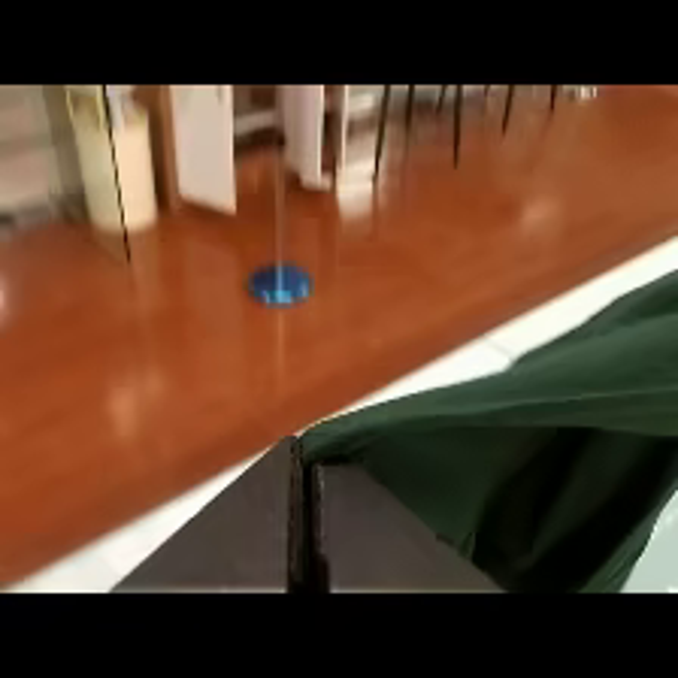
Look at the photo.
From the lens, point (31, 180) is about one hundred forty-one centimetres away.
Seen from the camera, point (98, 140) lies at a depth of one hundred thirty-six centimetres.
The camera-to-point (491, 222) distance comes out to one hundred fifty-four centimetres.
